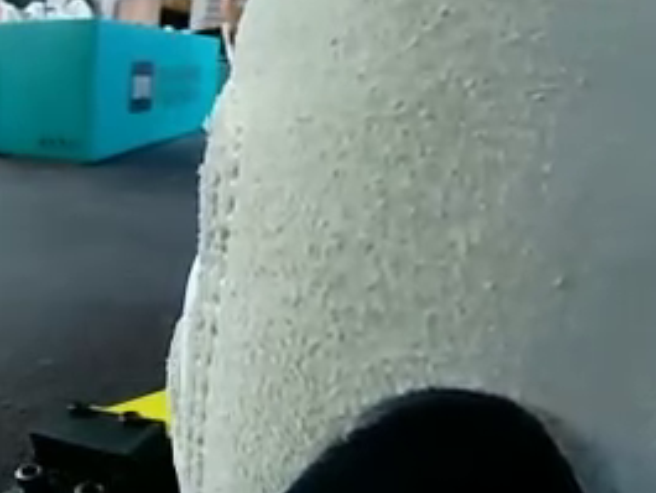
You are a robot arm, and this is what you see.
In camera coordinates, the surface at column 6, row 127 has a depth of 0.474 m.
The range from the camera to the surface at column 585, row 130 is 0.048 m.
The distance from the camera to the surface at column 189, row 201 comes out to 0.384 m.
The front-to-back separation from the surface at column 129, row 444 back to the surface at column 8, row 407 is 0.064 m.
